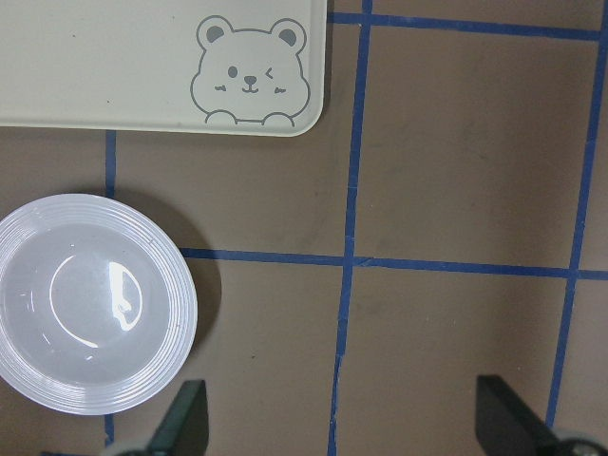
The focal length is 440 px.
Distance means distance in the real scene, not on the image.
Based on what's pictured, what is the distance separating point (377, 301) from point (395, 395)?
10.9 cm

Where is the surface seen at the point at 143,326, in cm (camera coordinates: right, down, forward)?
(-16.8, 10.2, 45.9)

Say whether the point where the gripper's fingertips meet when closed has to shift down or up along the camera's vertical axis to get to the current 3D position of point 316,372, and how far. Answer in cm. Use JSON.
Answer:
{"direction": "down", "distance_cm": 9.9}

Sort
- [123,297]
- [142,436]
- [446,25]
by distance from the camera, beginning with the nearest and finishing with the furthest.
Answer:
[446,25] < [123,297] < [142,436]

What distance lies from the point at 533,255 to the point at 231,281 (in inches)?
12.50

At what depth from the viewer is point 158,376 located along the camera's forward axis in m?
0.454

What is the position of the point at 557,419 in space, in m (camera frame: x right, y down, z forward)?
(0.281, 0.214, 0.491)

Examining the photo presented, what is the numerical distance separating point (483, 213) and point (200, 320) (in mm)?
315

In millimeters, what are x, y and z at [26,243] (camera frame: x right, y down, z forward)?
(-272, 15, 428)

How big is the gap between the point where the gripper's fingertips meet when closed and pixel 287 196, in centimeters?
30.5

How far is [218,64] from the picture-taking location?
428 mm

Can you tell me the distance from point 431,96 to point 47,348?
46.7 cm

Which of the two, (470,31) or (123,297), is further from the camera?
(123,297)

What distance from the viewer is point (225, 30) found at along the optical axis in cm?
42.4

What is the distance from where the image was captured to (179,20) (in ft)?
1.384

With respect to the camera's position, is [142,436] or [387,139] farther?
[142,436]

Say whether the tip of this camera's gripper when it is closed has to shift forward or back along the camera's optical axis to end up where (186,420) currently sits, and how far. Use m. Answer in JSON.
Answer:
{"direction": "back", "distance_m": 0.037}

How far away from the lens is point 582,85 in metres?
0.437

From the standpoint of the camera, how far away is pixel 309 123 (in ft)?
1.436

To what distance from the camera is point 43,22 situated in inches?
16.53

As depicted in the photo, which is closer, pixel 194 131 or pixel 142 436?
pixel 194 131

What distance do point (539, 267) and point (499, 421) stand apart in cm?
38.6

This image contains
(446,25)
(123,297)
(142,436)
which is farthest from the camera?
(142,436)

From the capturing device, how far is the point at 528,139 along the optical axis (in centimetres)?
44.5

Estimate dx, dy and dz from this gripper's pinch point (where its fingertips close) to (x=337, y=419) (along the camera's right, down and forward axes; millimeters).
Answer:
(23, 153, 327)

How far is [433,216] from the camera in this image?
0.455 metres

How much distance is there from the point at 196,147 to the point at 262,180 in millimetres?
74
